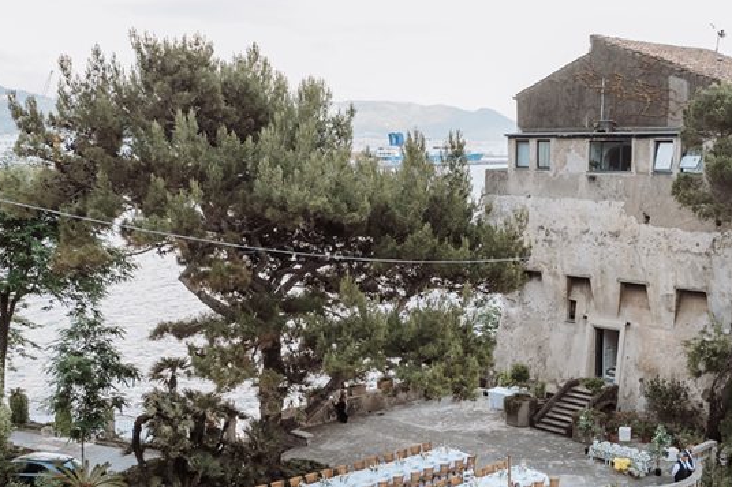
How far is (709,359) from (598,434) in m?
3.83

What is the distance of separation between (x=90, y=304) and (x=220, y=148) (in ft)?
41.4

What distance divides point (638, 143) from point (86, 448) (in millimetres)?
19632

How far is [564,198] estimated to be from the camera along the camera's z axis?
96.3ft

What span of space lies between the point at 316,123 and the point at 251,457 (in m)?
9.14

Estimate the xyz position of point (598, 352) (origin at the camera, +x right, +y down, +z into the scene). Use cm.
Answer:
(757, 354, 2958)

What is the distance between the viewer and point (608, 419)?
2740cm

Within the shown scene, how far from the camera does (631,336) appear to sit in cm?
2826

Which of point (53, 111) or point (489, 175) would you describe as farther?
point (489, 175)

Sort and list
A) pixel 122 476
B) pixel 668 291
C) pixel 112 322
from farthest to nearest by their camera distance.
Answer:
1. pixel 112 322
2. pixel 668 291
3. pixel 122 476

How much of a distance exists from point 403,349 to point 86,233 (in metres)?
8.74

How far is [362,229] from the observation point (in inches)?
968

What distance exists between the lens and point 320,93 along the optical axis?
26856 mm

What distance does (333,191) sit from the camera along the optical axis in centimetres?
2347

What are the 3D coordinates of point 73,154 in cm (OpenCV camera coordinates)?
(-780, -234, 2560)

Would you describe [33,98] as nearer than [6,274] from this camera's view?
Yes

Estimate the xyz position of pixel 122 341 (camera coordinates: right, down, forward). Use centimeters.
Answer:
(-1624, 663, 6274)

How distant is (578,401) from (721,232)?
6791mm

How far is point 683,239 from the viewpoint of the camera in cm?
2655

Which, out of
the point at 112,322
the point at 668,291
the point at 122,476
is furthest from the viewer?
the point at 112,322

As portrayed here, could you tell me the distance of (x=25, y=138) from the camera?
25536 millimetres

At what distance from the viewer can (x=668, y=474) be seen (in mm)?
23838

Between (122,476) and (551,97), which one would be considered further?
(551,97)
